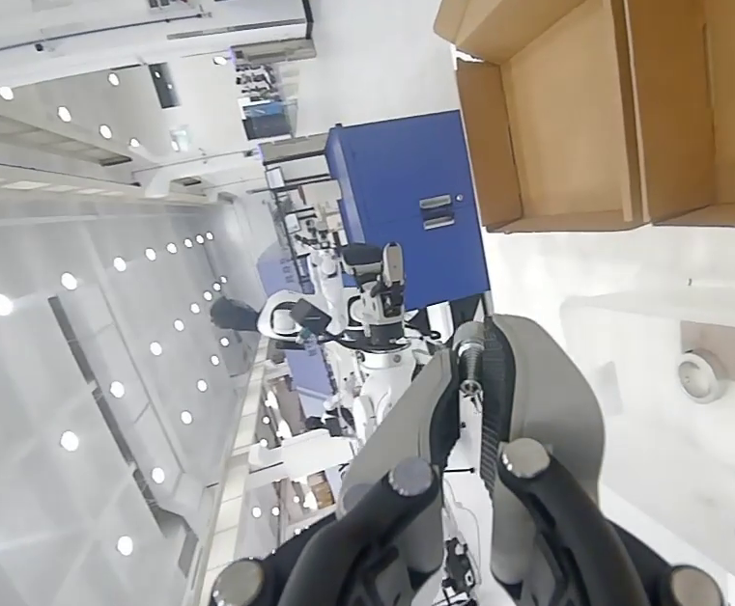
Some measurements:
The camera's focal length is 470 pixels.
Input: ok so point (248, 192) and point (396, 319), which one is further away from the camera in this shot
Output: point (248, 192)
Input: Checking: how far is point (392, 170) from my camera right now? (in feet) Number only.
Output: 4.9
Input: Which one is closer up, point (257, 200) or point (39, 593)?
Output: point (39, 593)
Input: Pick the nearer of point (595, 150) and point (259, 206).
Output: point (595, 150)
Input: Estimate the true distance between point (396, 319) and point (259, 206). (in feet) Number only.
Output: 21.4
